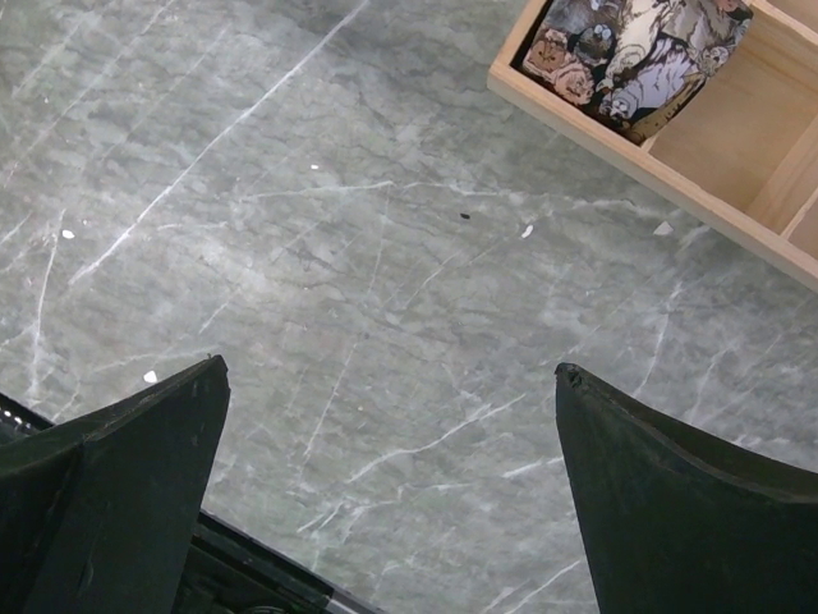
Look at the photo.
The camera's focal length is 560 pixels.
hand lateral shift for the wooden divided box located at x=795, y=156: 203 millimeters right
the wooden divided box forward offset from the fingertips along the gripper's pointing direction: 157 millimeters
